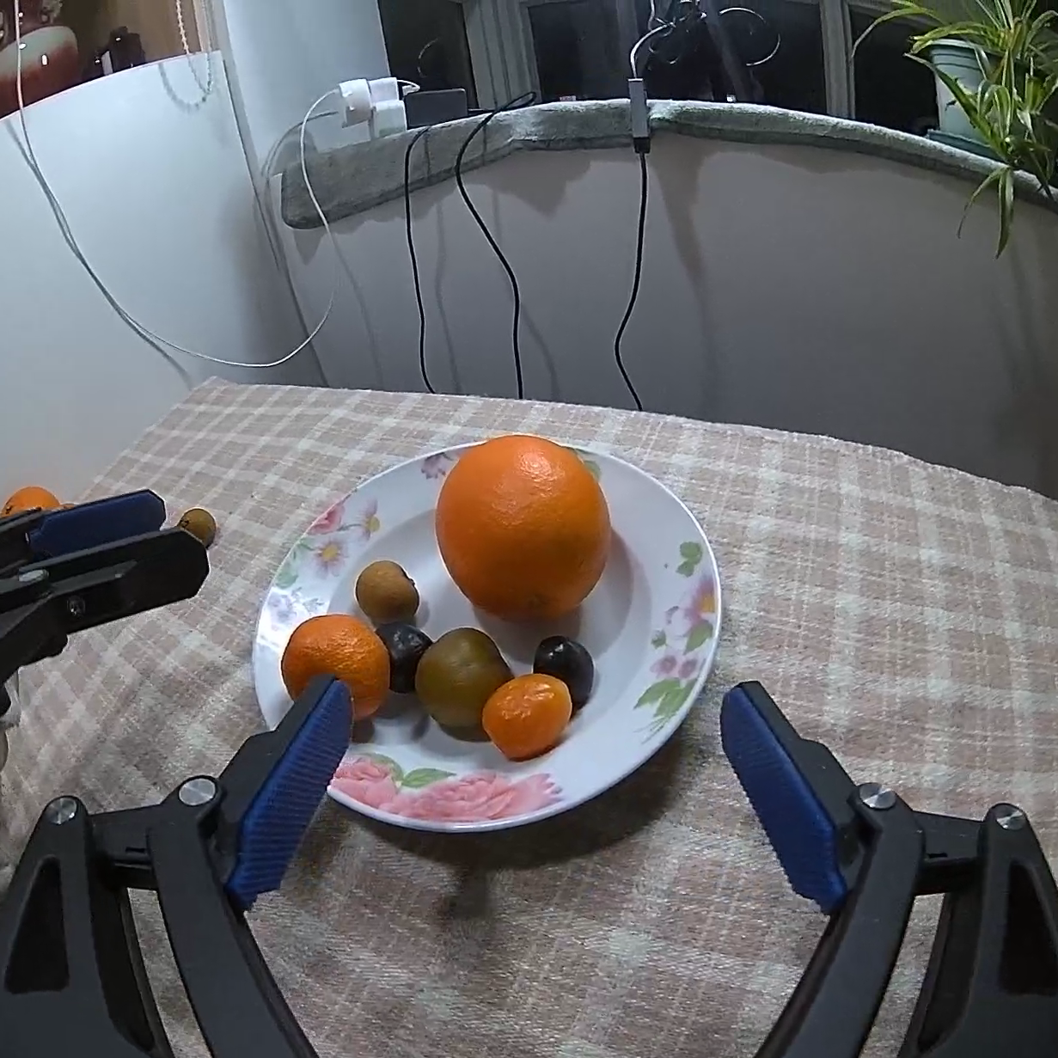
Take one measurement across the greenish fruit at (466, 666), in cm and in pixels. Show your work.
True size ≈ 3.7 cm
Edges: (442, 728), (481, 630)
Apparent size = sqrt((481 - 442)^2 + (728 - 630)^2) = 105 px
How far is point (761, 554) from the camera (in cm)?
22.5
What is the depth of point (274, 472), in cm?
32.4
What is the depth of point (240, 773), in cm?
7.5
